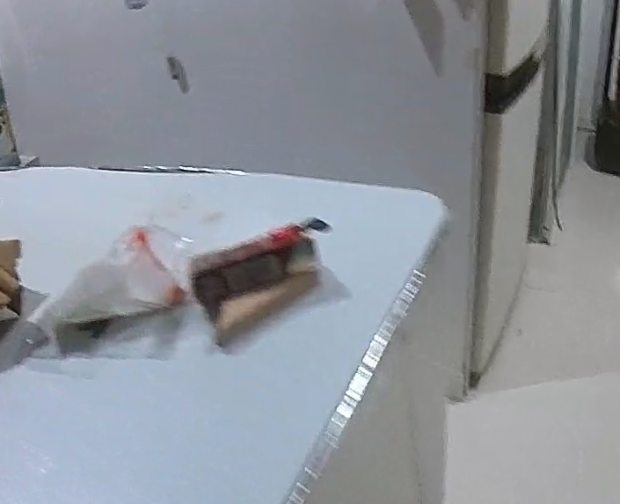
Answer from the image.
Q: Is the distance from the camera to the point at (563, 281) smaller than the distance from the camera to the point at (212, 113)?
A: Nope.
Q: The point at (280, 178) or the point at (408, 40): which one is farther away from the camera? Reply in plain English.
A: Comparing the point at (408, 40) and the point at (280, 178), the more distant object is the point at (408, 40).
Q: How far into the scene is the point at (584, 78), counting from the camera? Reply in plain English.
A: The point at (584, 78) appears at a camera distance of 2.50 m.
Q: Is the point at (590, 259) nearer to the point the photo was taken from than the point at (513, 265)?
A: Nope.
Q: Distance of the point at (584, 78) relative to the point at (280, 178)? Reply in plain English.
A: A string stretched from the point at (280, 178) to the point at (584, 78) would measure 2.27 m.
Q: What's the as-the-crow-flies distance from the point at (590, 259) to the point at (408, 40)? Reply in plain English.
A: The actual distance between the point at (590, 259) and the point at (408, 40) is close to 1.09 m.
